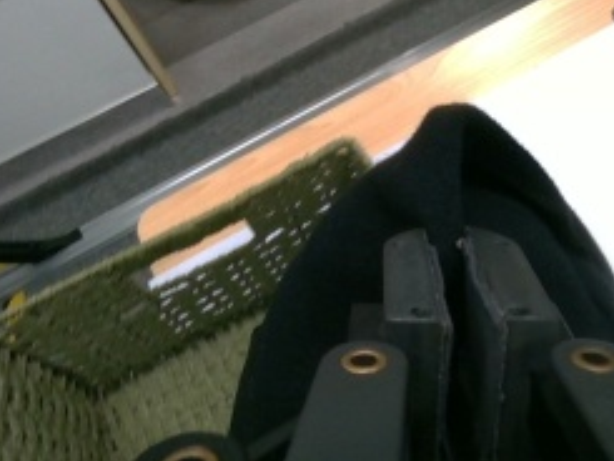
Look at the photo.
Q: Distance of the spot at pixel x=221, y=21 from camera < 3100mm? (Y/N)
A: Y
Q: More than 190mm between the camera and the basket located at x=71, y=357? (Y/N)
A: Y
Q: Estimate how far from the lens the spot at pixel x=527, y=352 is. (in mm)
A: It's about 74mm away.
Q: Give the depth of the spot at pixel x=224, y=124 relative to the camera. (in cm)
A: Roughly 146.1cm from the viewpoint.
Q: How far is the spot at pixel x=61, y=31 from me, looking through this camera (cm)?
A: 131.9cm, roughly.
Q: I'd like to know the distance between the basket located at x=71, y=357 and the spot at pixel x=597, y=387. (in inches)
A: 15.3in
